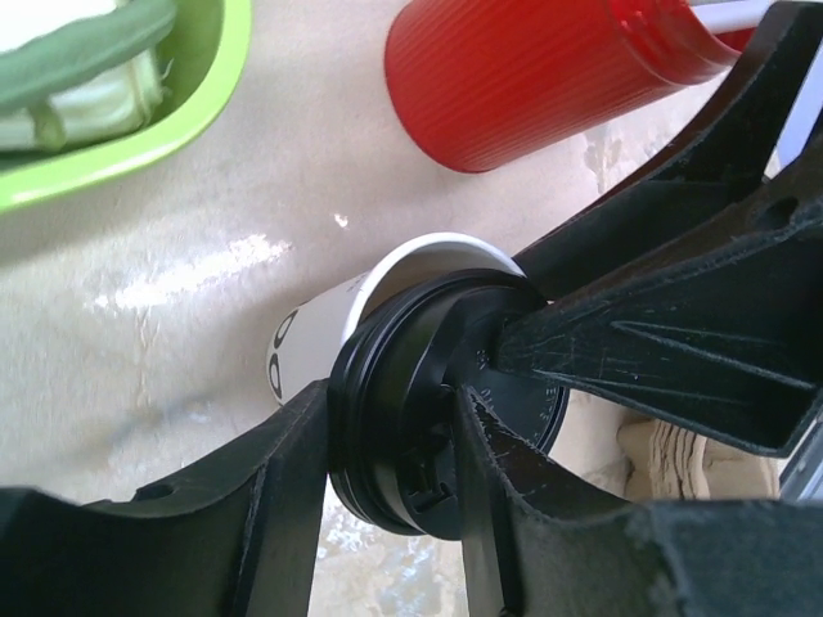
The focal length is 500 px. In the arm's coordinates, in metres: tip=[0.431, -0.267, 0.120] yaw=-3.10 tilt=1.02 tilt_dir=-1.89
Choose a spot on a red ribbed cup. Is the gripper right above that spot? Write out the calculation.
Red ribbed cup: at (493, 80)
Spot straight below the gripper: (392, 395)
Offset right in the picture ≈ 0.067 m
Offset up in the picture ≈ 0.133 m
Picture right, in the arm's axes = (cos(yaw), sin(yaw)) = (cos(-3.10), sin(-3.10)) = (-0.999, -0.042)
Picture up, in the arm's axes = (-sin(yaw), cos(yaw)) = (0.042, -0.999)
Move = offset right × picture right + offset up × picture up = 0.067 × (-0.999, -0.042) + 0.133 × (0.042, -0.999) = (-0.061, -0.136) m
Goal = tip + move = (0.431, -0.267) + (-0.061, -0.136) = (0.370, -0.403) m
Distance to move = √((-0.061)² + (-0.136)²) = 0.149 m
Lined up (within 0.02 m)? 0.149 ≥ 0.02, so no
